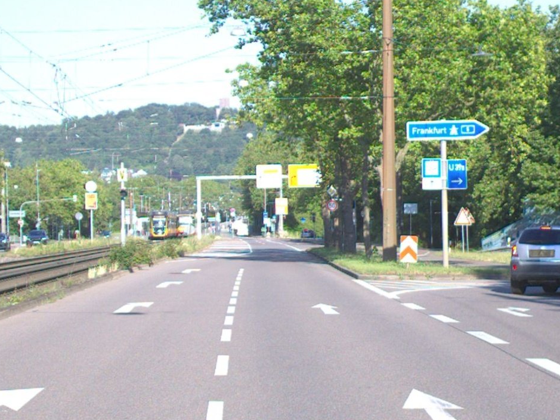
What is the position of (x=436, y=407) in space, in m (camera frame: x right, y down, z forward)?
(1.31, 1.64, 17.06)

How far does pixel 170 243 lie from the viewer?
250ft

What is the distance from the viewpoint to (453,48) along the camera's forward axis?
247 ft

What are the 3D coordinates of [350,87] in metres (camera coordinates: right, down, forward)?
(2.71, -4.63, 78.28)

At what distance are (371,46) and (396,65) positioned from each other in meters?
1.39

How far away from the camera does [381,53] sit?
75050 millimetres

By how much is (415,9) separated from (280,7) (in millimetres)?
5425

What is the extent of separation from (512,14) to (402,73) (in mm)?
5103

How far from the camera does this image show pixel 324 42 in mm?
78358

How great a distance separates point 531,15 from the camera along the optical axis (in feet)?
245

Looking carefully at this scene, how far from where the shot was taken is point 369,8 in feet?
246

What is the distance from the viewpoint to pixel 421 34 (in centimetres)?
7670

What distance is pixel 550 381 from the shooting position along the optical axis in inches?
782

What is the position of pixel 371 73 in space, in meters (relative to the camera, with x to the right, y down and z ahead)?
(3.54, -5.22, 78.59)

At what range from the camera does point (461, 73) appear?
74490mm
